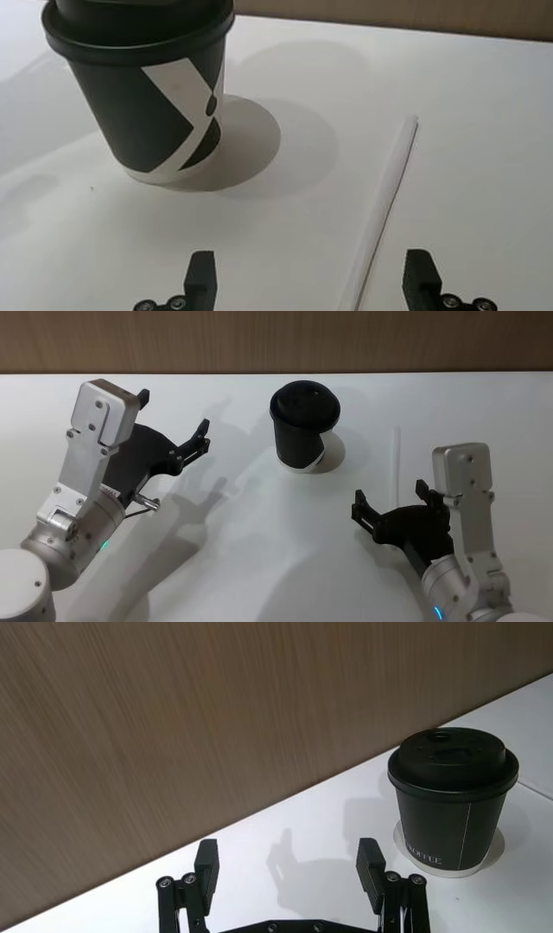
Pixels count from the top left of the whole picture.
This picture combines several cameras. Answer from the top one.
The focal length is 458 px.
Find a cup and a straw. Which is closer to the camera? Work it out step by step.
Cup: pixel (116, 106), depth: about 20.2 cm
Straw: pixel (375, 226), depth: about 23.1 cm
Compare the depths: 20.2 < 23.1
Closer: cup
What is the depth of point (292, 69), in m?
0.336
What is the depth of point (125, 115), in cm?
20.5
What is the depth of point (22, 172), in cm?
25.3
